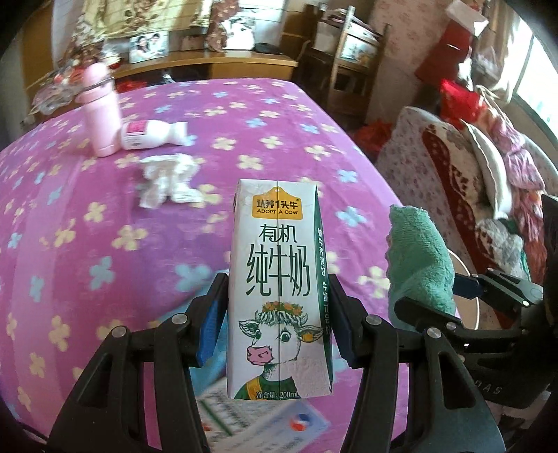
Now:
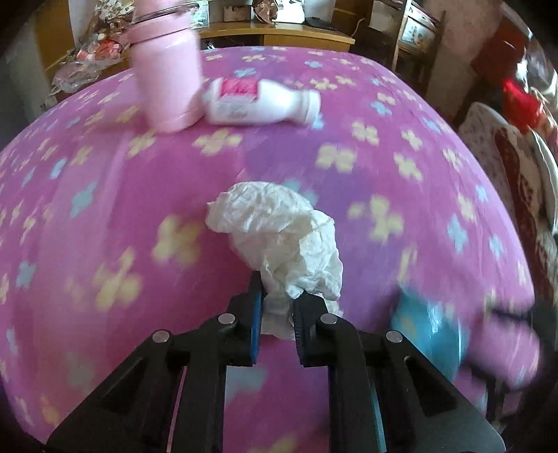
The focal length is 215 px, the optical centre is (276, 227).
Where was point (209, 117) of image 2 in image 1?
[123, 146]
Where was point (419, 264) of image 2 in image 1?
[227, 222]
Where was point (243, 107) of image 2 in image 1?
[137, 139]
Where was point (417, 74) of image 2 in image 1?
[360, 88]
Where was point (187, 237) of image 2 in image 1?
[100, 210]
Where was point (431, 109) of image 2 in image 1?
[326, 117]
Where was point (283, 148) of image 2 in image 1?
hidden
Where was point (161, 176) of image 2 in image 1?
[95, 181]
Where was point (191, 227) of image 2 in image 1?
[103, 205]
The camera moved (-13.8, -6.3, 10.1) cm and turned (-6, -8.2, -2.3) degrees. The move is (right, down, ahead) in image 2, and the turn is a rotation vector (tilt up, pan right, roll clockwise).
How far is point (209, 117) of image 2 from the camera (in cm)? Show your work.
Same point in image 1: (123, 146)
Lens distortion: too large to triangulate
Depth by eye: about 18.3 cm
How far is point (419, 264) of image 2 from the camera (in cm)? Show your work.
Same point in image 1: (227, 222)
Lens distortion: too large to triangulate
Depth by eye: about 14.6 cm
